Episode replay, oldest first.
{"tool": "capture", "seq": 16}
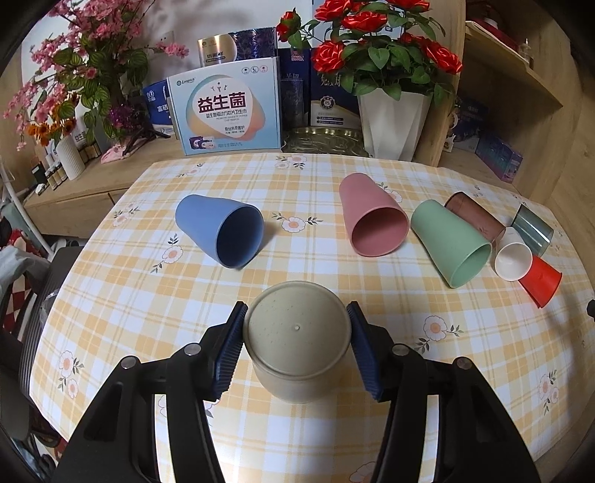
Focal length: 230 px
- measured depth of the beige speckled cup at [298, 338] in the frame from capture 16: 10 centimeters
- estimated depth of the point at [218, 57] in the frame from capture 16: 43 centimeters
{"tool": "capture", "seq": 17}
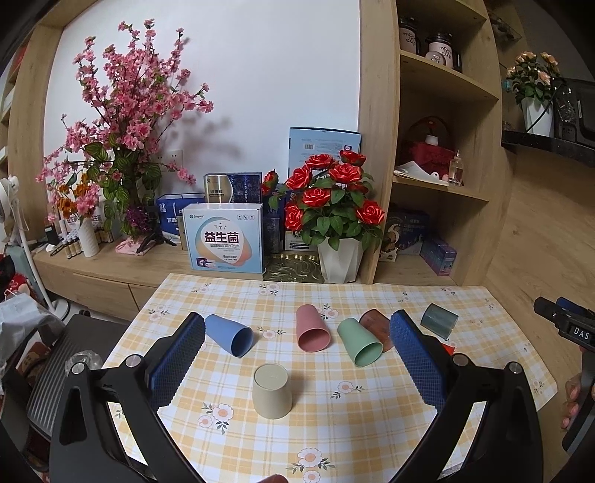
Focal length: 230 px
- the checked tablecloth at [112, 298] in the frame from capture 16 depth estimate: 22 centimeters
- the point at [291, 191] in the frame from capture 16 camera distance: 36 centimeters
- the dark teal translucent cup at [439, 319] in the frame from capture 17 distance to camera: 48 centimeters
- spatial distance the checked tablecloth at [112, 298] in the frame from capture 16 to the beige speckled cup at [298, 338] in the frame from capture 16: 27 centimeters
